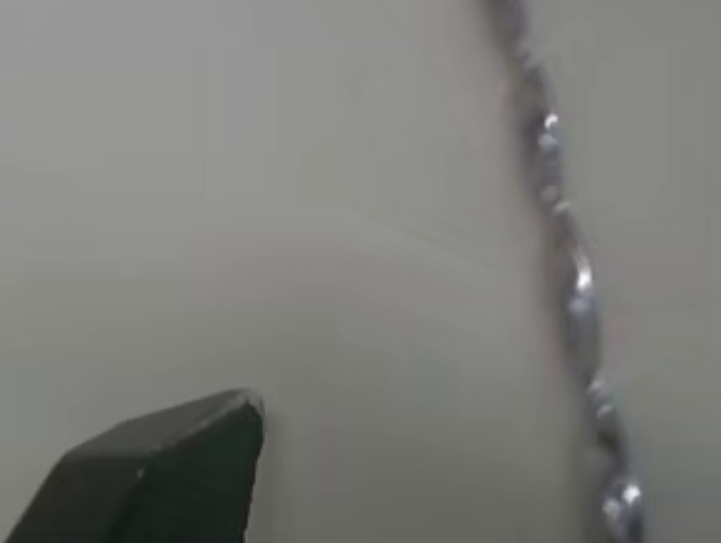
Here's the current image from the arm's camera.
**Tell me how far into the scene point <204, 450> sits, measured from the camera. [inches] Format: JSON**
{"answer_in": 3.5}

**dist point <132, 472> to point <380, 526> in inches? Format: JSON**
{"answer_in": 1.6}

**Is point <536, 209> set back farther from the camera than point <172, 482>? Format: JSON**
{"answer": true}

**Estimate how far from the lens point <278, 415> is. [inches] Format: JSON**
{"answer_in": 4.5}

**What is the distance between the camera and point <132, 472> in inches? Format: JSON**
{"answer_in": 2.9}

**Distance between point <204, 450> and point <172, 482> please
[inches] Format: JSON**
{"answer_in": 0.4}

